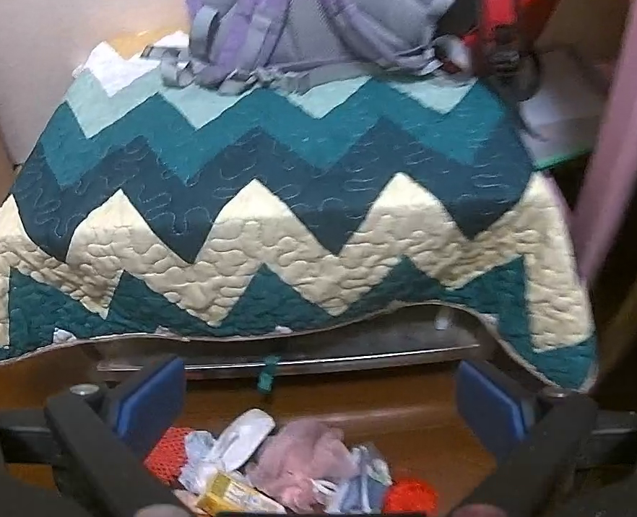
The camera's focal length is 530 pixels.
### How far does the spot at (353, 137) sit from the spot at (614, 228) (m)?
0.312

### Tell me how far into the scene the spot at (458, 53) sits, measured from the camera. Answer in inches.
24.2

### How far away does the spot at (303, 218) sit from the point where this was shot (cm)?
50.4

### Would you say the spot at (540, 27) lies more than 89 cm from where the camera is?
No

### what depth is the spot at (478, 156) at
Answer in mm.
541

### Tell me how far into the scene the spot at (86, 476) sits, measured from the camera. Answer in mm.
67

